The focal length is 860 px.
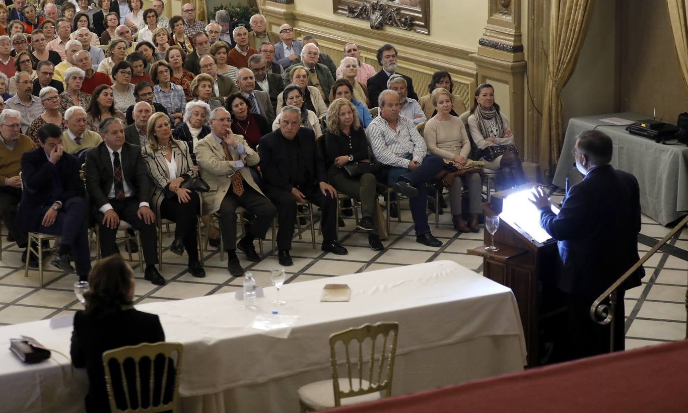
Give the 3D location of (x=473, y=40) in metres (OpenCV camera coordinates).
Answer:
(1.42, -1.82, 9.42)

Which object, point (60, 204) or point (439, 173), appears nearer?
point (60, 204)

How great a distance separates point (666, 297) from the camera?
229 inches

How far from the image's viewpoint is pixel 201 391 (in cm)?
381

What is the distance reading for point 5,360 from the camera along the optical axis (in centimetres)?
365

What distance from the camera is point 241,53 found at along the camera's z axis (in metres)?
10.1

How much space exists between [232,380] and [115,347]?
606mm

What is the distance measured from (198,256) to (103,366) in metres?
3.18

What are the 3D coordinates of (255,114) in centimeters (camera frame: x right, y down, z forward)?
(-77, -80, 748)

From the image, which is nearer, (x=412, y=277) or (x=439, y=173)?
(x=412, y=277)

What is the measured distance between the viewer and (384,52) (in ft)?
29.6

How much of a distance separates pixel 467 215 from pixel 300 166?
156 centimetres

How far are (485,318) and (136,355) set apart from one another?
1.78 m

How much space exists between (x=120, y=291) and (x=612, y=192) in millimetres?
2339

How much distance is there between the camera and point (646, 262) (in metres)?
6.60

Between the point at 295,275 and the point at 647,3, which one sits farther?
the point at 647,3

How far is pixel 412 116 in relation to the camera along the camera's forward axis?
26.8 ft

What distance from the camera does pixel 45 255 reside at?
7012mm

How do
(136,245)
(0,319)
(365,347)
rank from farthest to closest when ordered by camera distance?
(136,245)
(0,319)
(365,347)

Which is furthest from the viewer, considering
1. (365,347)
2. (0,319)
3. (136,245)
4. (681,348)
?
(136,245)

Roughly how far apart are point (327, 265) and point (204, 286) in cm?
99

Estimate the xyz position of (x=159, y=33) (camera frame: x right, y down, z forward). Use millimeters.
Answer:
(-2235, -2095, 10369)

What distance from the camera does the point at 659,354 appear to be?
300 centimetres
